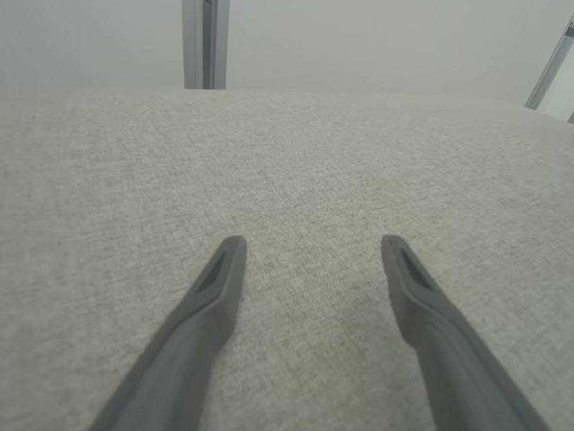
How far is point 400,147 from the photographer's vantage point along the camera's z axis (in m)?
0.21

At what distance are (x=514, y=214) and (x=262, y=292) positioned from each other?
13.5 centimetres

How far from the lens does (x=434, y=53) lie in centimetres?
70.2

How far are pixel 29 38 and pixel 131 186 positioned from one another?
0.44 m

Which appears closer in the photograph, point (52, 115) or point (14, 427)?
point (14, 427)

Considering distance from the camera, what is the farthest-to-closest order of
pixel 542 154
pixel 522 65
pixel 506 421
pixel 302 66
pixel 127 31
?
pixel 522 65 > pixel 302 66 > pixel 127 31 > pixel 542 154 > pixel 506 421

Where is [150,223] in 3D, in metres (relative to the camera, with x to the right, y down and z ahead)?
(-0.048, 0.003, 0.125)

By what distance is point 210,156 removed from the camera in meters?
0.17

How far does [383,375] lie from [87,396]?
0.07m

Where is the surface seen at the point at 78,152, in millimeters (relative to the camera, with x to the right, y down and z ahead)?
(-94, -28, 158)

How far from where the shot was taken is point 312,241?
0.12 m

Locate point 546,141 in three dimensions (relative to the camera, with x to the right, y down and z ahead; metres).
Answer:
(0.229, -0.065, 0.274)

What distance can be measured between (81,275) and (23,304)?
1.5 centimetres

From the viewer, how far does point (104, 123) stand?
0.18 metres

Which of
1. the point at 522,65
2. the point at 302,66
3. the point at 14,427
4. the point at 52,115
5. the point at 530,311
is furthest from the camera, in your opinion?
the point at 522,65

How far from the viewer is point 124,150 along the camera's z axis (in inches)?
6.41

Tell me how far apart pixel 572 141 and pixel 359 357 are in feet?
1.13

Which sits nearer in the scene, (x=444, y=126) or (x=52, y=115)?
(x=52, y=115)

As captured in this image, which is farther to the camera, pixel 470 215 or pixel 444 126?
pixel 444 126

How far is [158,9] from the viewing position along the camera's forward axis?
18.35 inches

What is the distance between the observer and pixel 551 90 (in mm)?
952

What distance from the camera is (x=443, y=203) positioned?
0.518ft

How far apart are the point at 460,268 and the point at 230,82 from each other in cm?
54.3
